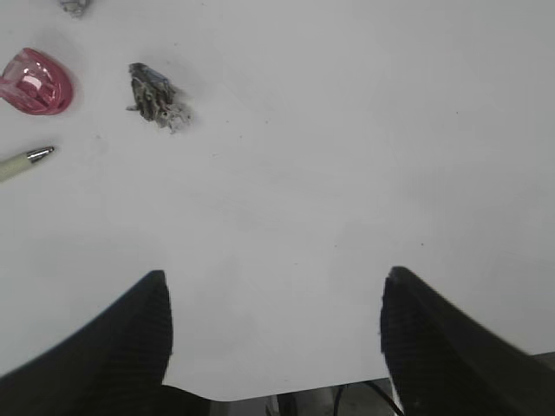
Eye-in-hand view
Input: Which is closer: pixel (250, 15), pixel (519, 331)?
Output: Pixel (250, 15)
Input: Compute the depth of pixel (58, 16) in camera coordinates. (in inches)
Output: 11.2 inches
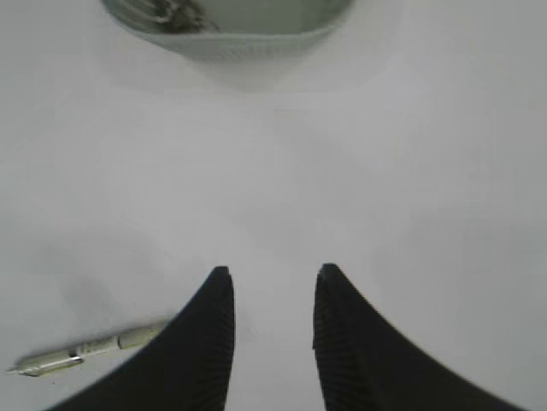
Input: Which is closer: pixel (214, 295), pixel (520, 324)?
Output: Pixel (214, 295)
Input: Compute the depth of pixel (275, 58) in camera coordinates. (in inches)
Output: 12.5 inches
